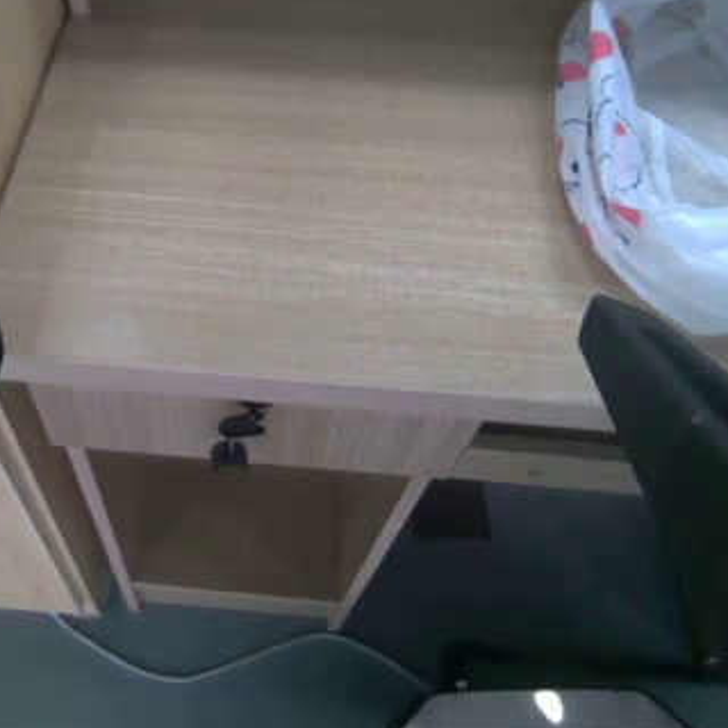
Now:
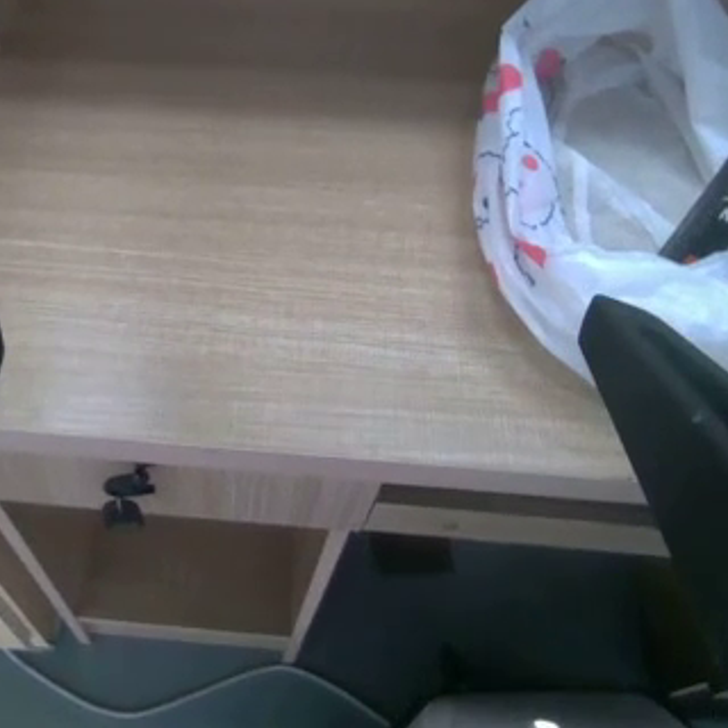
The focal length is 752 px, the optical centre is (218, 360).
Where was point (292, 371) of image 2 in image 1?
[401, 316]
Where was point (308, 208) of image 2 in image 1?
[401, 165]
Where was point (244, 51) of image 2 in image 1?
[325, 18]
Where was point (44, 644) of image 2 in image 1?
[94, 612]
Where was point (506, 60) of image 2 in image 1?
[597, 27]
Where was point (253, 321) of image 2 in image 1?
[360, 270]
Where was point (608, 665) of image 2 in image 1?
[645, 632]
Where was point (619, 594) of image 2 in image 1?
[655, 564]
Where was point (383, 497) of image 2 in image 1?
[476, 441]
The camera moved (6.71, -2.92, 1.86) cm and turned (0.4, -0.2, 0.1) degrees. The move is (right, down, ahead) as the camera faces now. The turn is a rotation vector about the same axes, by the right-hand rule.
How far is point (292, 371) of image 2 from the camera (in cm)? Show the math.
Same point in image 1: (401, 316)
Lens distortion: small
Corrected for the turn = (401, 316) rotated by (-0.4, 0.2, -0.1) degrees = (404, 321)
Parallax in x = 404 − 292 = 112 px
Pixels from centre = 404 − 218 = 186 px
Depth = (focal length × move right − pixels from centre × move ahead) ÷ parallax = (752 × 6.71 − 186 × 1.86) ÷ 112 = (5045.92 − 345.96) ÷ 112 = 4699.96 ÷ 112 = 42.0 cm
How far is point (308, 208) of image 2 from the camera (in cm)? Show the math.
Same point in image 1: (401, 165)
Lens distortion: small
Corrected for the turn = (401, 165) rotated by (-0.4, 0.2, -0.1) degrees = (403, 170)
Parallax in x = 403 − 308 = 95 px
Pixels from centre = 403 − 218 = 185 px
Depth = (focal length × move right − pixels from centre × move ahead) ÷ parallax = (752 × 6.71 − 185 × 1.86) ÷ 95 = (5045.92 − 344.1) ÷ 95 = 4701.82 ÷ 95 = 49.5 cm
